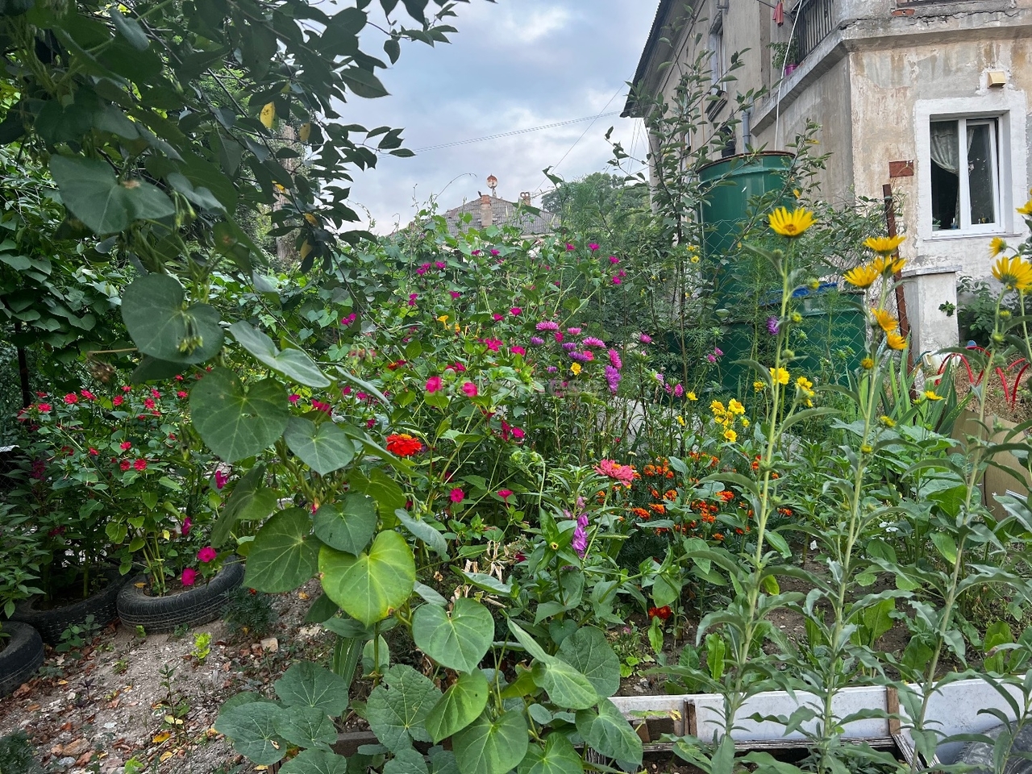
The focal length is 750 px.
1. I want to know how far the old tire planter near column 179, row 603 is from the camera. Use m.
3.51 m.
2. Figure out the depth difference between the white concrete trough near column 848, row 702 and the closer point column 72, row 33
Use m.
0.91 m.
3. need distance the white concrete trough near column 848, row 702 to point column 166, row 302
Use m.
2.31 m.
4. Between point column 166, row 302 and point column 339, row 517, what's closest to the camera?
Point column 166, row 302.
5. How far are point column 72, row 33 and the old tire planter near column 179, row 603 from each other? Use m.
2.72 m.
